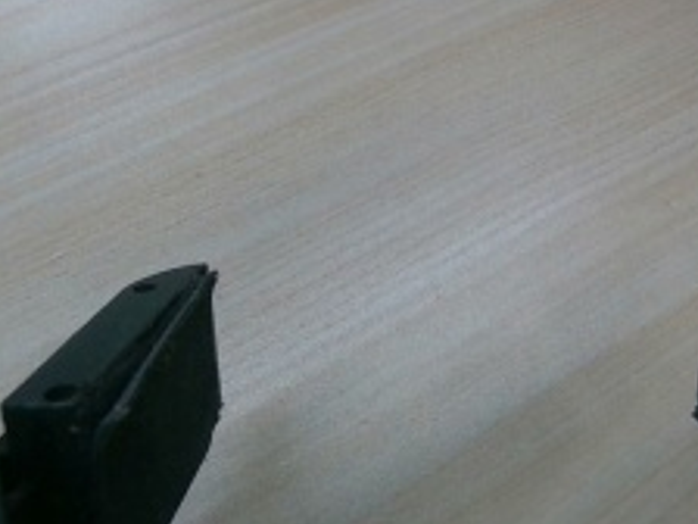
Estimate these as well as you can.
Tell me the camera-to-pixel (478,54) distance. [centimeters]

16.3

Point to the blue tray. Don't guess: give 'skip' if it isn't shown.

skip

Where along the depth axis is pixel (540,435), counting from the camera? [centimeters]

12.2

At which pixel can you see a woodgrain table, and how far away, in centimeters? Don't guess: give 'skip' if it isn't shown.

(403,82), 15.9 centimetres

